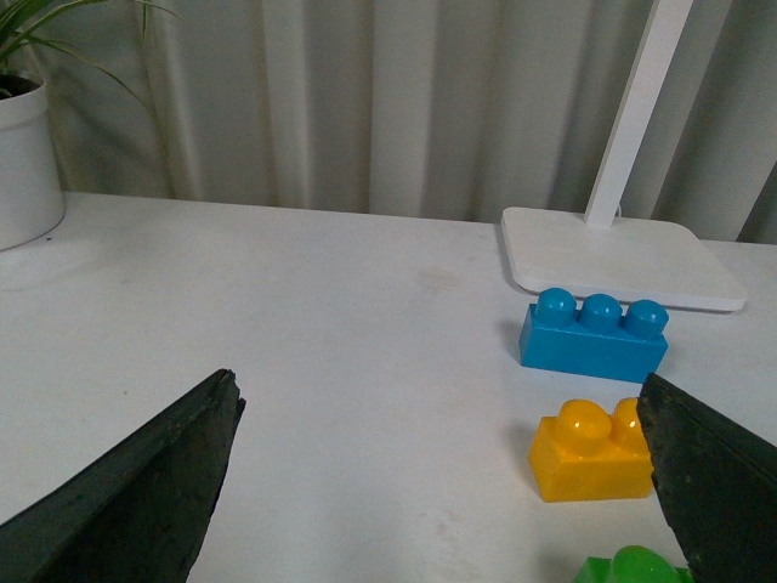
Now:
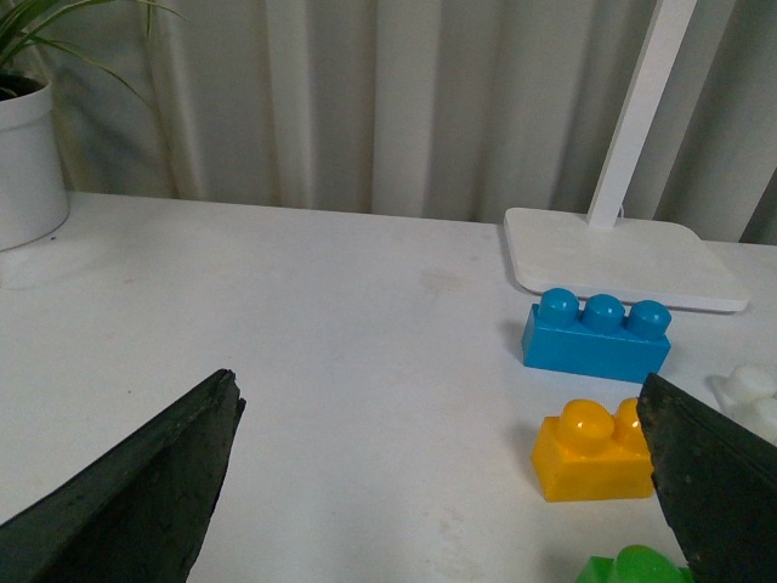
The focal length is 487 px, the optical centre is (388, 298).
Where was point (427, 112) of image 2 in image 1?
[425, 111]
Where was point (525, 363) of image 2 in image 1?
[522, 363]
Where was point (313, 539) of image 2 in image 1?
[310, 541]
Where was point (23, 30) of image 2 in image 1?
[18, 30]
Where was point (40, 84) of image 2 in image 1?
[36, 84]
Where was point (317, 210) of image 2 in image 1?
[314, 210]
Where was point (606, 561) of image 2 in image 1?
[603, 562]
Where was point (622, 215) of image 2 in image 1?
[619, 214]
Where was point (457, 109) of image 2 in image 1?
[454, 109]
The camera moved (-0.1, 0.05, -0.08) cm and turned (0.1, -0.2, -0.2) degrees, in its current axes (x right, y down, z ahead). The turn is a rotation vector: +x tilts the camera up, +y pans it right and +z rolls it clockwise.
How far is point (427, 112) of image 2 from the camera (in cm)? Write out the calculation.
In image 1: (425, 111)
Lens distortion: small
With the camera's turn undone = (425, 111) rotated by (-0.1, 0.2, 0.2) degrees = (427, 112)
Parallax in x = 427 − 427 = 0 px, too small to triangulate
Depth by eye ≈ 56.3 cm
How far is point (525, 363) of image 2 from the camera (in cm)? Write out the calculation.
In image 1: (522, 363)
Lens distortion: small
With the camera's turn undone = (522, 363) rotated by (-0.1, 0.2, 0.2) degrees = (524, 364)
Parallax in x = 524 − 525 = -1 px, too small to triangulate
Depth by eye ≈ 37.5 cm
